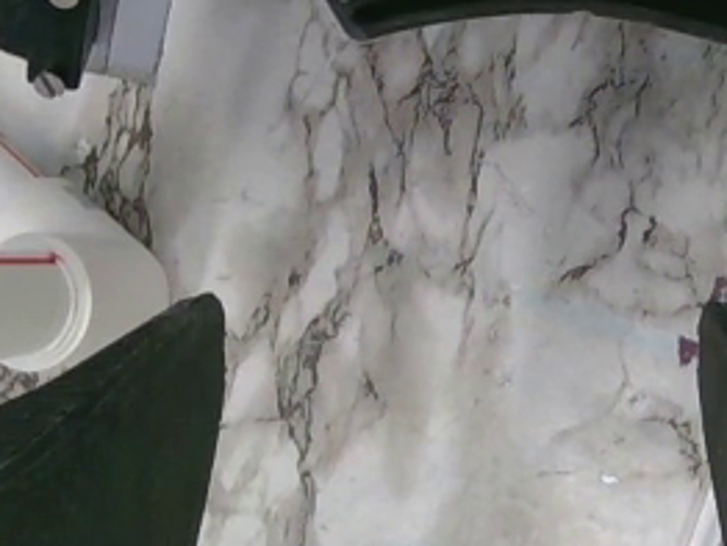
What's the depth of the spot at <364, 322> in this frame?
11.7 in

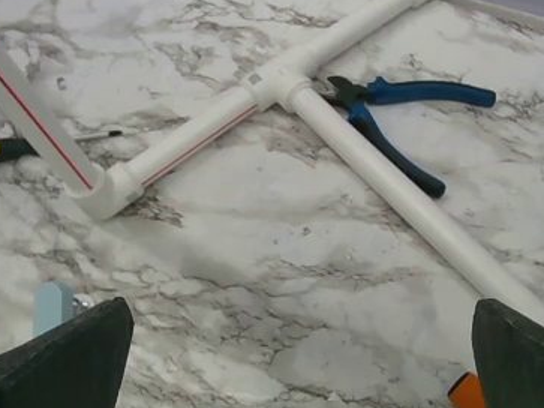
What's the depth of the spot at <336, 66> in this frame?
21.9 in

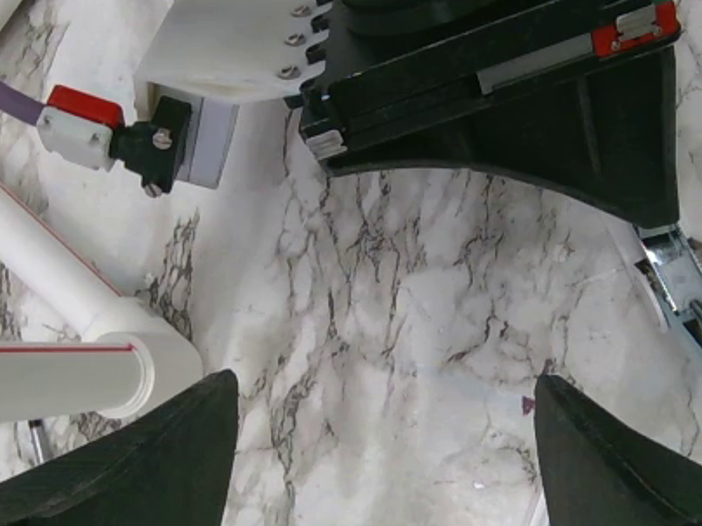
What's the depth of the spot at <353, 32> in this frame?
7.2 in

